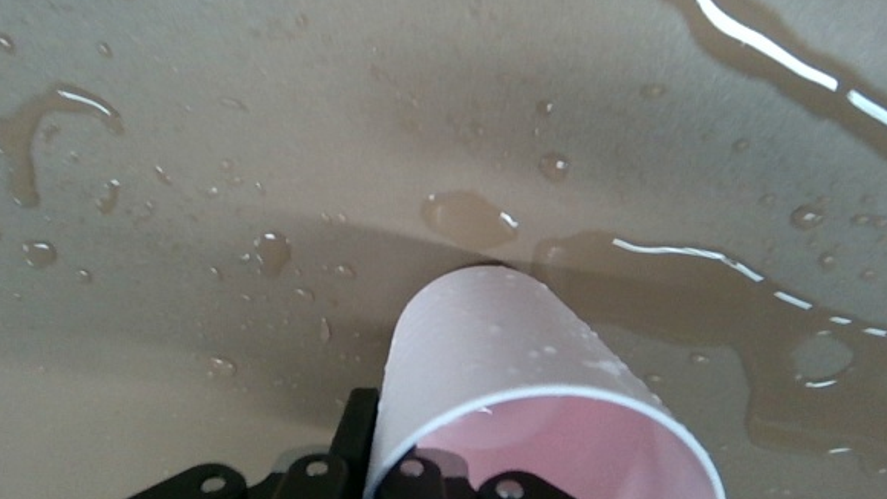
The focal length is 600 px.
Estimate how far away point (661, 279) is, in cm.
19.4
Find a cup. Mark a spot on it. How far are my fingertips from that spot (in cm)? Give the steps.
Where the fingertips would meet: pixel (380, 446), depth ≈ 16.4 cm
Cup: pixel (499, 380), depth ≈ 11.4 cm
Forward = object depth − fingertip depth = 11.4 − 16.4 = -5.0 cm
Right of the fingertips ≈ 2.6 cm
Down from the fingertips ≈ -3.2 cm
Total distance = √(forward² + right² + down²) = √((-5.0)² + 2.6² + (-3.2)²) = 6.5 cm
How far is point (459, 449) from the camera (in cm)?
19.2
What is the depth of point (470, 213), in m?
0.19
